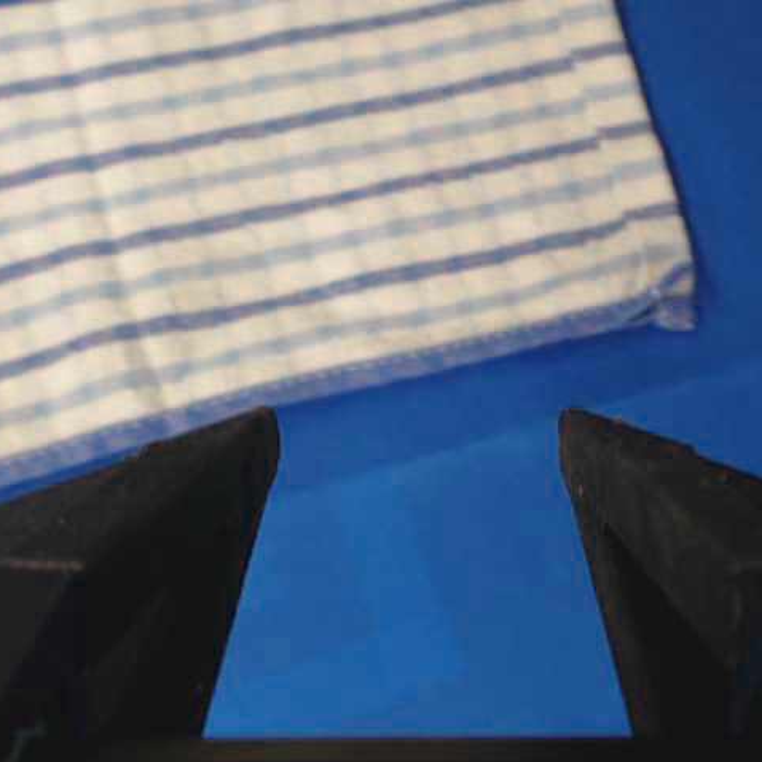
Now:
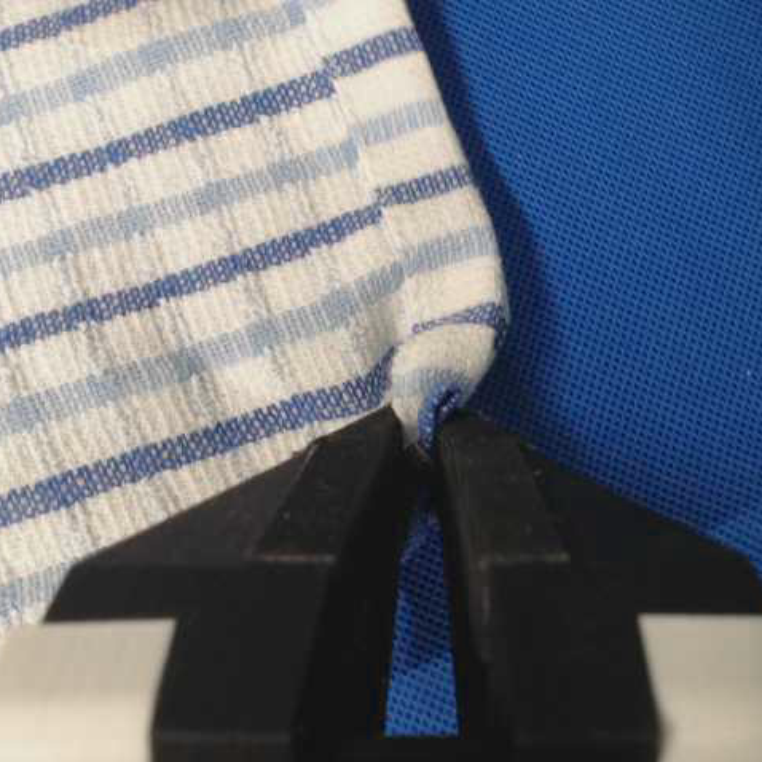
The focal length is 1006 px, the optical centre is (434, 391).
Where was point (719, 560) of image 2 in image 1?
on the gripper
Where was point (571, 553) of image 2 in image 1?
on the gripper
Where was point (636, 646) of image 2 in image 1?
on the gripper
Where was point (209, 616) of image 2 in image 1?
on the gripper
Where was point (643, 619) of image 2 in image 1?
on the gripper
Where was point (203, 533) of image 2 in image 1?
on the gripper
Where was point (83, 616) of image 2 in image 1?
on the gripper
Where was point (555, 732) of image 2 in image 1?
on the gripper
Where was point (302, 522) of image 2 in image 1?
on the gripper
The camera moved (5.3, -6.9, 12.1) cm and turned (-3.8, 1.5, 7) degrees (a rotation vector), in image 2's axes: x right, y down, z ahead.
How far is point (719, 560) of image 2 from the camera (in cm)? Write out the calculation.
Same point in image 1: it moves with the camera, so can't triangulate
Depth by eye ≈ 8.5 cm
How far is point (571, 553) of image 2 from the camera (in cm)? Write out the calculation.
Same point in image 1: it moves with the camera, so can't triangulate
Depth by eye ≈ 8.7 cm
